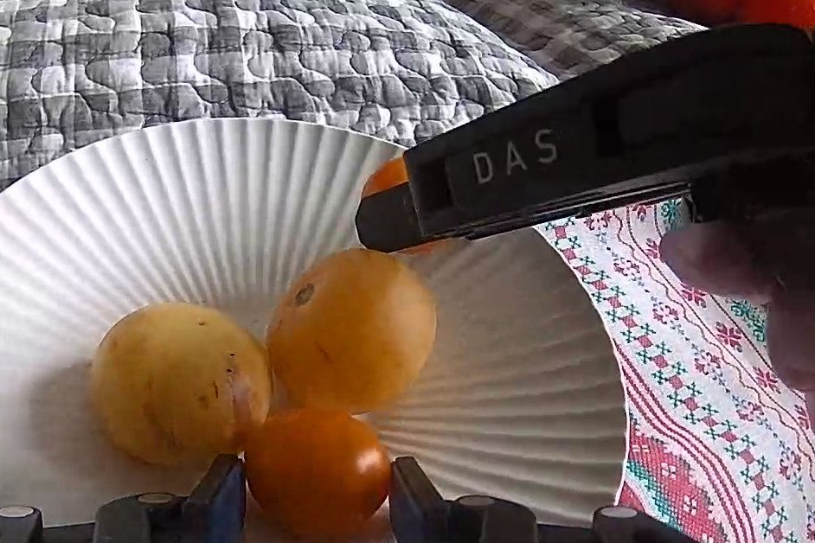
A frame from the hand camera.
Operator: Which side of the small orange fruit located at (318,468), right or left, should a spoon go if it must sit between the small orange fruit located at (318,468) and the yellow fruit located at (180,381) in the picture? Return JSON.
Robot: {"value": "left"}
Operator: In image coordinates where y increases downward, which object has the smaller y value: the small orange fruit located at (318,468) or the yellow fruit located at (180,381)? Return JSON.
Robot: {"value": "the yellow fruit"}
